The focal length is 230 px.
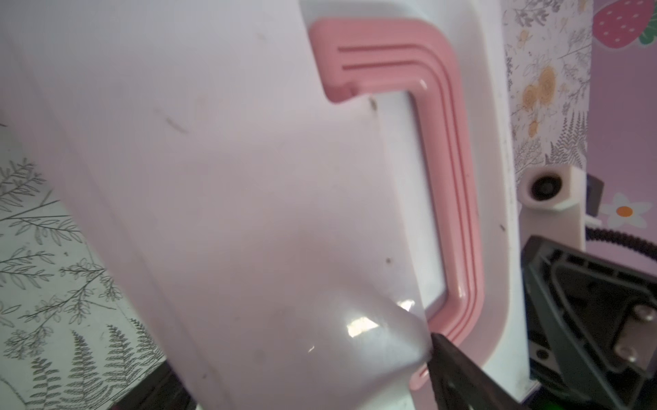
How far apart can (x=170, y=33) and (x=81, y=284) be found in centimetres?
17.3

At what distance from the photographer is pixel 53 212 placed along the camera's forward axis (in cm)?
13.6

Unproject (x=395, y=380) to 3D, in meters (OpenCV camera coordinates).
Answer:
(0.030, 0.062, 0.091)

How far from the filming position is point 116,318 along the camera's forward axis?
0.513ft

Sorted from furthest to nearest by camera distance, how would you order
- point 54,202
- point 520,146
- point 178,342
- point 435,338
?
point 520,146
point 54,202
point 435,338
point 178,342

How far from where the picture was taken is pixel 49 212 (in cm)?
13.6

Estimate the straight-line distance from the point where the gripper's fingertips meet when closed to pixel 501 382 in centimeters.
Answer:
11.0

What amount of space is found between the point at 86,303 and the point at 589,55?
0.643m

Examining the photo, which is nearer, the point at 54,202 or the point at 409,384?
the point at 409,384

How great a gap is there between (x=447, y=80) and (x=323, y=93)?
0.046 meters

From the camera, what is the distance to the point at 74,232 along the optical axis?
0.465 feet

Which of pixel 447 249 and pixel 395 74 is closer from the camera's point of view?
pixel 395 74

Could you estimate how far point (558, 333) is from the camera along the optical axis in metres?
0.126

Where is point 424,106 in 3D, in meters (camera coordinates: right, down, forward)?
(0.036, -0.034, 0.079)

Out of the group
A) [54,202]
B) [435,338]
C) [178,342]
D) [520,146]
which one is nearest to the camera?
[178,342]

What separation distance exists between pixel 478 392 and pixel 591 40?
0.527 metres

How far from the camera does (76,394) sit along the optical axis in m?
0.153

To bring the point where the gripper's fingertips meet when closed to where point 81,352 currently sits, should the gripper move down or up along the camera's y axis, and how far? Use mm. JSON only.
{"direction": "down", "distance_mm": 35}

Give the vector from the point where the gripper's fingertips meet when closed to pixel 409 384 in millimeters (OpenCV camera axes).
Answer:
(38, 16, 2)

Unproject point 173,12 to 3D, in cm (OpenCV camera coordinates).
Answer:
(-3.2, -4.1, 5.0)

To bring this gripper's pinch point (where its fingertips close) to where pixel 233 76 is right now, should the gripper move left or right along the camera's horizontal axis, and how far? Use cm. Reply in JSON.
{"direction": "left", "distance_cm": 1.9}

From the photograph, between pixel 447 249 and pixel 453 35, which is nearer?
pixel 453 35

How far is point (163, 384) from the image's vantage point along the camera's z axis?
0.068m

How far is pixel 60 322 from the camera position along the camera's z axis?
0.145 metres

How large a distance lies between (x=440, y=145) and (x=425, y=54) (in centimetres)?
2.8

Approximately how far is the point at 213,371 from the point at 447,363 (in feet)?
0.249

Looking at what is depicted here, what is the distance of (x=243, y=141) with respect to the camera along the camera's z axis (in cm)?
5.6
